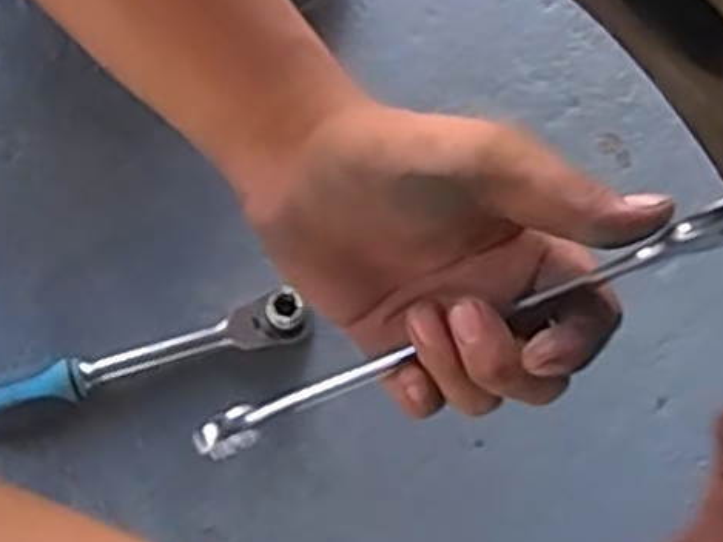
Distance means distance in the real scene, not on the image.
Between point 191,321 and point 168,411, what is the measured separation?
0.057 meters

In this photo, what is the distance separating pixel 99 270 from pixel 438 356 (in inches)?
14.17

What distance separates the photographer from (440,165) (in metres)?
0.356

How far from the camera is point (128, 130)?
2.281 ft

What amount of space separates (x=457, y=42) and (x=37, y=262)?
30.7cm

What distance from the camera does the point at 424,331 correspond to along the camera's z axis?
38.0 cm

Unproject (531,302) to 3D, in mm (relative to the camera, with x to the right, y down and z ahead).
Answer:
(60, 11, 394)

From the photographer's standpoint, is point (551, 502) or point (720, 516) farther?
point (551, 502)

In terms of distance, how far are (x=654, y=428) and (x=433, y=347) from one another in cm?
34.5

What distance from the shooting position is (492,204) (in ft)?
1.174

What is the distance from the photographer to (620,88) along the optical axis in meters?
0.711

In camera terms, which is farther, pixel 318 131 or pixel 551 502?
pixel 551 502

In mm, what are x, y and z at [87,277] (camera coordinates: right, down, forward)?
(-170, 4, 683)

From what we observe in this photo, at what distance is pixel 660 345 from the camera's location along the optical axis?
0.689 meters

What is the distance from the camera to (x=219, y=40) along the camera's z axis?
36.4cm

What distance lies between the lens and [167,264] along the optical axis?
26.84 inches

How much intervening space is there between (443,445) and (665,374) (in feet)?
0.469

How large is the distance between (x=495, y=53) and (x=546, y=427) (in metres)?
0.245

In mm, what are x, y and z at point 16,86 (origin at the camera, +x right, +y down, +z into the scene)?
(-222, -118, 702)

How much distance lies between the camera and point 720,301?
2.254 feet

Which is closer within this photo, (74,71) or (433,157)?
(433,157)

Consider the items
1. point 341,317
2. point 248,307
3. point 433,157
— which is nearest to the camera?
point 433,157

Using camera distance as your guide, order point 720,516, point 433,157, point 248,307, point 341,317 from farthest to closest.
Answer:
point 248,307, point 341,317, point 433,157, point 720,516
